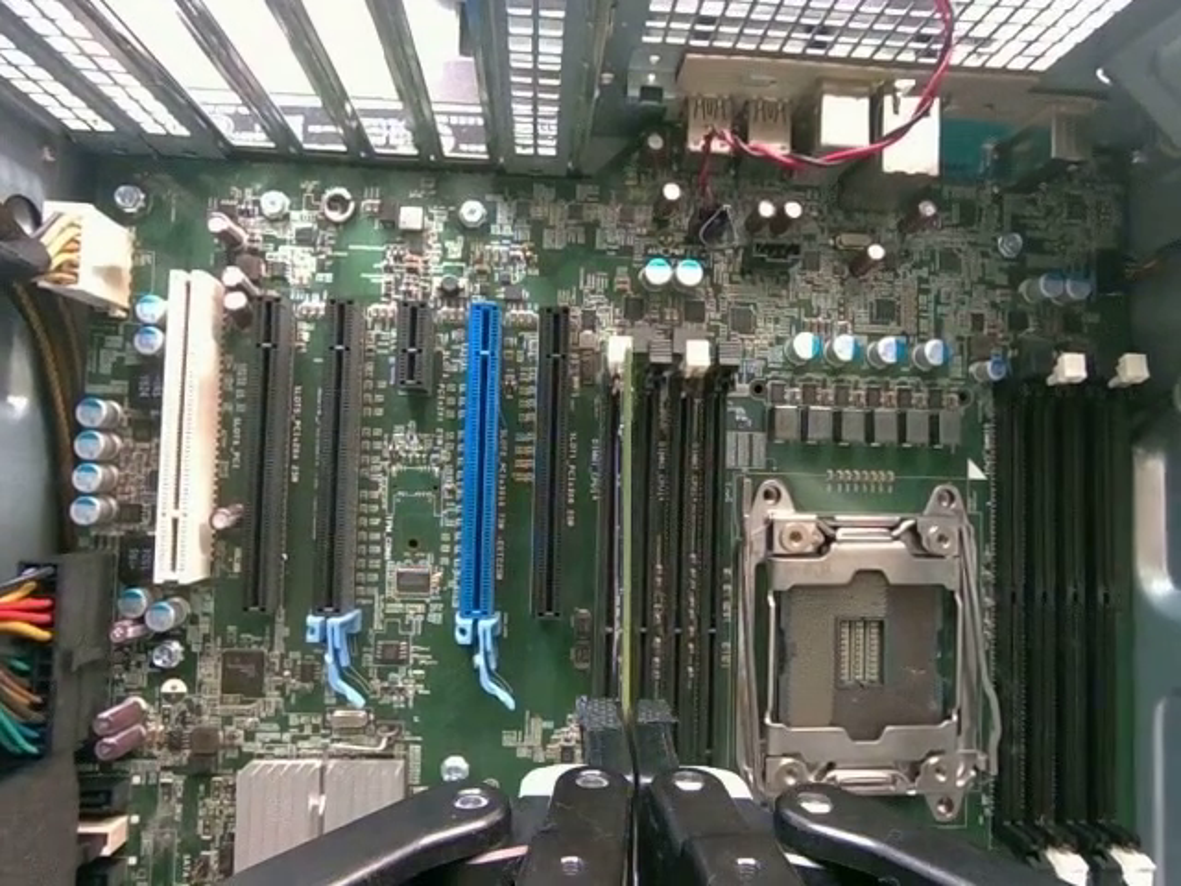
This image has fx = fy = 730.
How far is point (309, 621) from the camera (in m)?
0.197
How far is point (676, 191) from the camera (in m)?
0.211
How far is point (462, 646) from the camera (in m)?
0.213
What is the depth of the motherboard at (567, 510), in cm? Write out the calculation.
Actual size ≈ 30.6 cm
Edge pixels: (80, 523), (1109, 497)
Size in the image = √((1109 - 80)² + (523 - 497)²) = 1029 px
Distance from the camera = focal length · actual size / size in the image = 730 · 30.6 / 1029 = 21.7 cm
